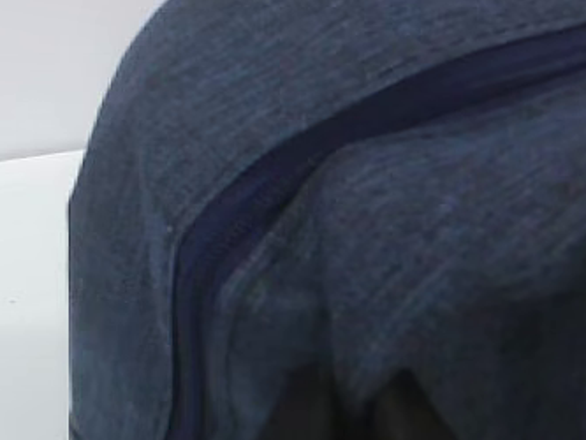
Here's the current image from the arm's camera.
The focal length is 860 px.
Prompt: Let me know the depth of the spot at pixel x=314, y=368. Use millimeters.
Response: about 104mm

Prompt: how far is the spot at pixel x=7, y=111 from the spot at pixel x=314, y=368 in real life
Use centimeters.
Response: about 37cm

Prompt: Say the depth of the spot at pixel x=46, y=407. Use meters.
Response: about 0.32m

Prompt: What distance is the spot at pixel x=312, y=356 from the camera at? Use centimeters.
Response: about 11cm

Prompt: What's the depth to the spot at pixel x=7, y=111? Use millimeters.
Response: about 436mm

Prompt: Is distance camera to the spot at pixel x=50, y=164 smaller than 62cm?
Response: yes

